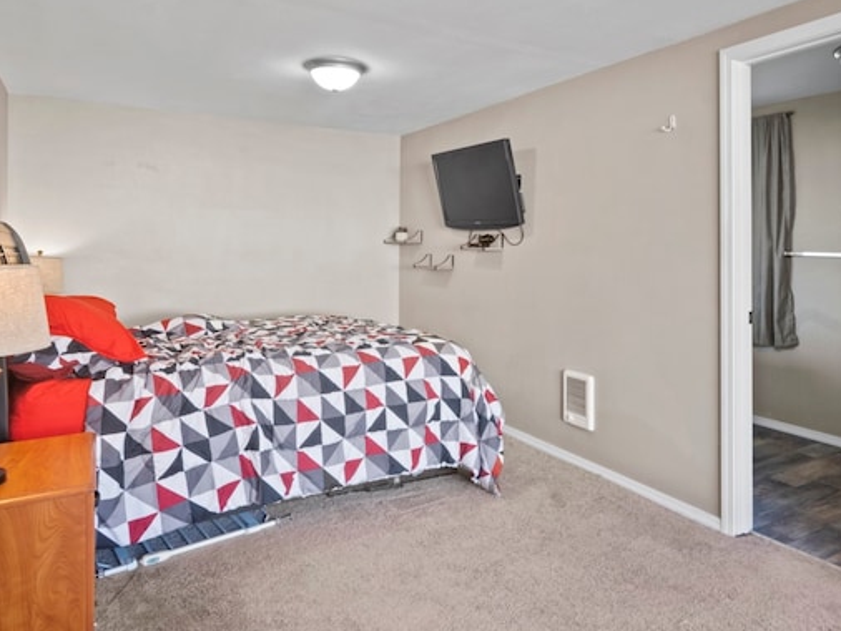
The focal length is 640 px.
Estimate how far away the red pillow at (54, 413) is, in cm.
238.5
